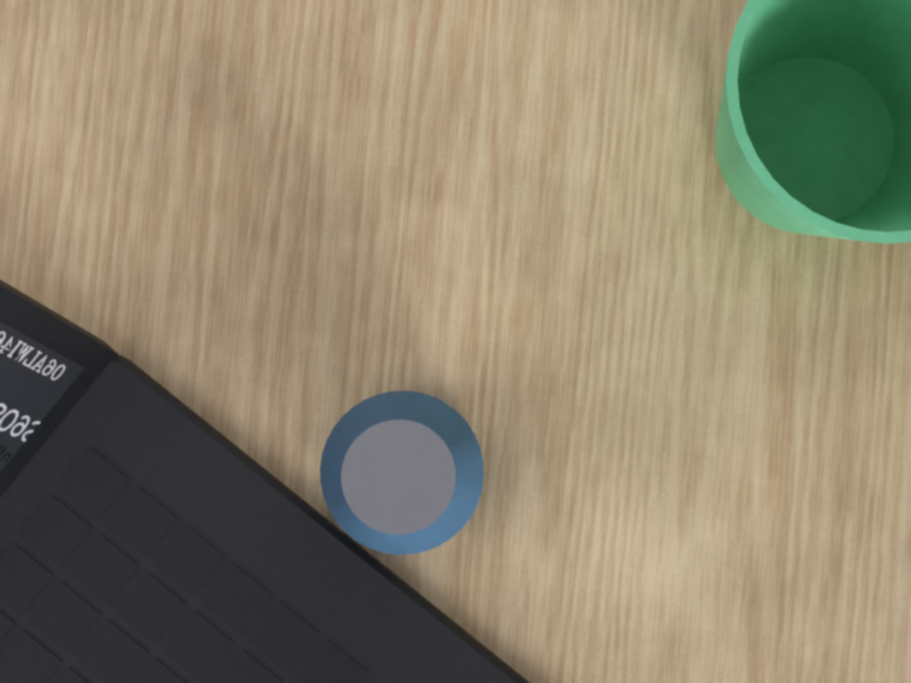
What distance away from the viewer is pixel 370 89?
23.06 inches

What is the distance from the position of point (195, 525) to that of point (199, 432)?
0.095 feet

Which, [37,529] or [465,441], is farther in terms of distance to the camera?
[37,529]

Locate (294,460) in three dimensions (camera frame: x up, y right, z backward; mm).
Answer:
(-38, -51, -582)

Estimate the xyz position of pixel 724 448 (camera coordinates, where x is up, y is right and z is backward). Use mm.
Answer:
(-34, 86, -582)

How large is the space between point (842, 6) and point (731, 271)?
94 millimetres

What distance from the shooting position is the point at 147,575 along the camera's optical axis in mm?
567

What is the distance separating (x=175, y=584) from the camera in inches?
22.37

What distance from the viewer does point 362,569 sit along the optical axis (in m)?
0.568

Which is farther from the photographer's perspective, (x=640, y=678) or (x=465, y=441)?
(x=640, y=678)

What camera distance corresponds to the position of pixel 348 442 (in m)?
0.496

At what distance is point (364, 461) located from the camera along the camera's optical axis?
477 millimetres

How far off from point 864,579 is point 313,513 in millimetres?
176

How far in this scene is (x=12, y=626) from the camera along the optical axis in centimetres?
56.7

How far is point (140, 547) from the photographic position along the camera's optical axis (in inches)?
22.35

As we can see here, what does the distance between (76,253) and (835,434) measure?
24.9cm
